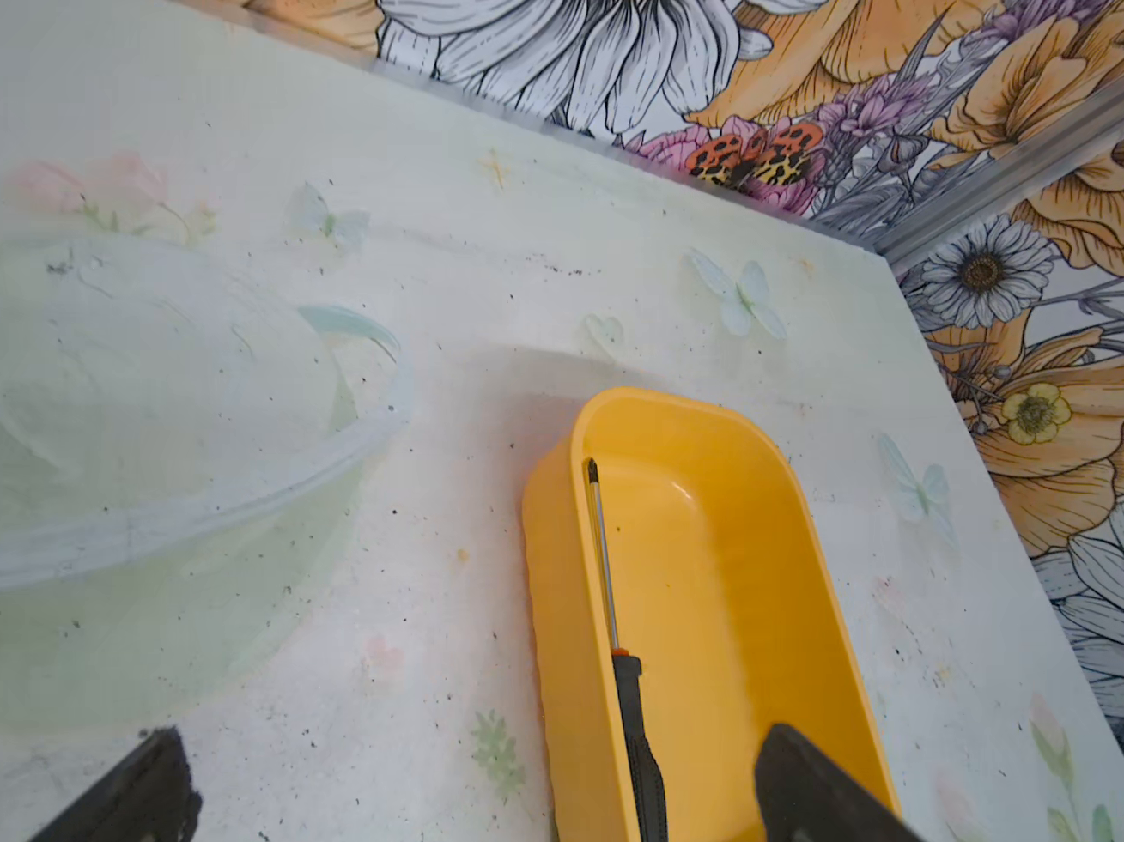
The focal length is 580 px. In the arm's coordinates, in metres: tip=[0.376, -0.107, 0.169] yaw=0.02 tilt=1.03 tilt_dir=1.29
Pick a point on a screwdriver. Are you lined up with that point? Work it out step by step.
Screwdriver: at (654, 808)
Spot straight below the gripper: (287, 774)
Offset right in the picture ≈ 0.159 m
Offset up in the picture ≈ -0.014 m
Picture right, in the arm's axes = (cos(yaw), sin(yaw)) = (cos(0.02), sin(0.02)) = (1.000, 0.020)
Picture up, in the arm's axes = (-sin(yaw), cos(yaw)) = (-0.020, 1.000)
Move = offset right × picture right + offset up × picture up = 0.159 × (1.000, 0.020) + (-0.014) × (-0.020, 1.000) = (0.159, -0.011) m
Target = tip + move = (0.376, -0.107) + (0.159, -0.011) = (0.535, -0.118) m
Distance to move = √(0.159² + (-0.011)²) = 0.159 m
Lined up (within 0.02 m)? 0.159 ≥ 0.02, so no
